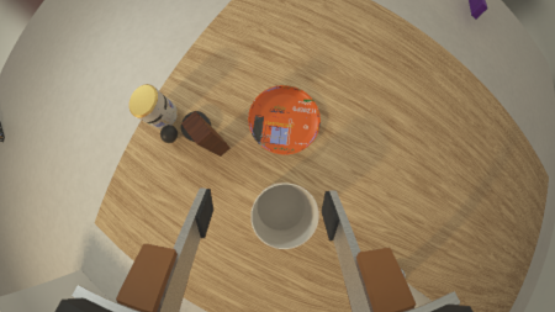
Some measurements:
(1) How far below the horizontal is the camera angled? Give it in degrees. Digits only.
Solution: 83
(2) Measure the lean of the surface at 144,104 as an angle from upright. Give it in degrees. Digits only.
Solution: 89
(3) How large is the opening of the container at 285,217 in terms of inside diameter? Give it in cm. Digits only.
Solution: 10.3
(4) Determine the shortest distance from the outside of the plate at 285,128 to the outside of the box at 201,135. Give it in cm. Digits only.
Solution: 5.5
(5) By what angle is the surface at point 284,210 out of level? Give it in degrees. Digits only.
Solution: 0
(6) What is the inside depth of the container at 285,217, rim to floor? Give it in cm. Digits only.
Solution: 12.4
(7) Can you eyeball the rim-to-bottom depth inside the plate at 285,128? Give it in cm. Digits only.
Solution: 1.2
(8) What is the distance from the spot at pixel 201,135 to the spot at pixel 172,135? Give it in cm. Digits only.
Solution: 17.0
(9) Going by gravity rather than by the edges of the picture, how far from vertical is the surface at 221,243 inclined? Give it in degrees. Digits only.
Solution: 90
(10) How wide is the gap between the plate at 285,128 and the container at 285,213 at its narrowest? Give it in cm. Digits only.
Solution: 5.9
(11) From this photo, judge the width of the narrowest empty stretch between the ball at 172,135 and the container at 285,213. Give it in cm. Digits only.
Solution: 22.5
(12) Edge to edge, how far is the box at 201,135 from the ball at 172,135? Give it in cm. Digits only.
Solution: 7.2
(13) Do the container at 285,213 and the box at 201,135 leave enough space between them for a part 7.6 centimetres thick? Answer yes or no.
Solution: Yes
